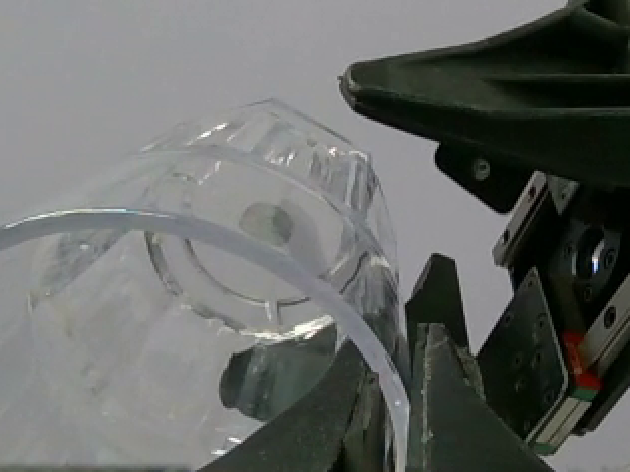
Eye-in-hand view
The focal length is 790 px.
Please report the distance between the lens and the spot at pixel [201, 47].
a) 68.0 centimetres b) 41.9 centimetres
a)
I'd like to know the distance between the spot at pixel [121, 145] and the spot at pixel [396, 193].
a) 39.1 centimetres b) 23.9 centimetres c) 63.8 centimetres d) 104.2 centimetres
b)
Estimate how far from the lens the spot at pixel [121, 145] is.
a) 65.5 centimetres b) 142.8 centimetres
a)
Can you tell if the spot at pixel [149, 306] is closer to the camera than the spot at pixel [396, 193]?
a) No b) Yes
b)
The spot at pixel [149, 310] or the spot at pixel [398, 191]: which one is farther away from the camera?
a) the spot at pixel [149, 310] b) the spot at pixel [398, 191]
b)
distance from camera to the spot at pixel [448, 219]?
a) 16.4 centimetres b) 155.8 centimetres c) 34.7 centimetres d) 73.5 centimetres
d)
